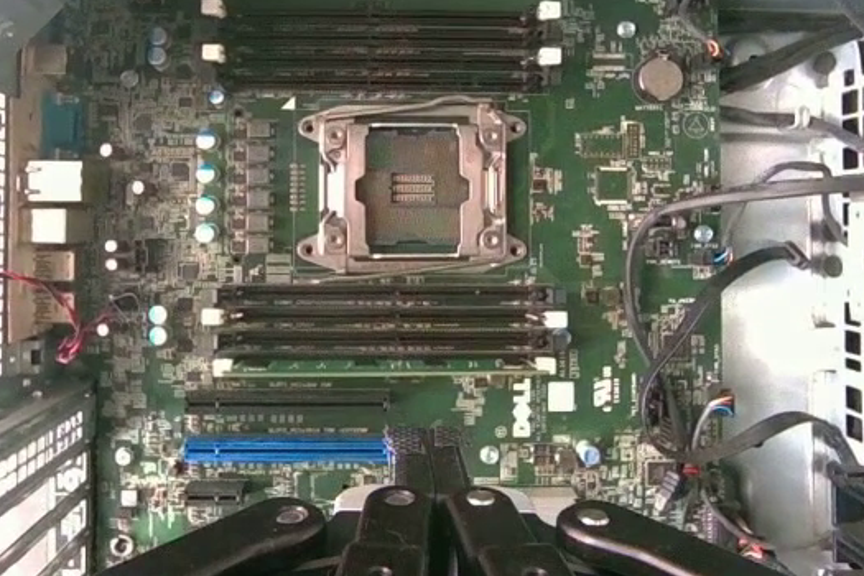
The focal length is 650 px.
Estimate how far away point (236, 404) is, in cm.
28.6
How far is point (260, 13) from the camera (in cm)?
29.4
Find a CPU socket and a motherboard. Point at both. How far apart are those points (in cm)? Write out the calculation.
CPU socket: pixel (412, 175), depth ≈ 29.4 cm
Motherboard: pixel (367, 204), depth ≈ 29.2 cm
Gap across the image ≈ 2.4 cm
Depth gap = 29.4 - 29.2 = 0.2 cm
Total distance = √(gap across the image² + depth gap²) = √(2.4² + 0.2²) = 2.4 cm
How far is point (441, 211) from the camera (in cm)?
29.3
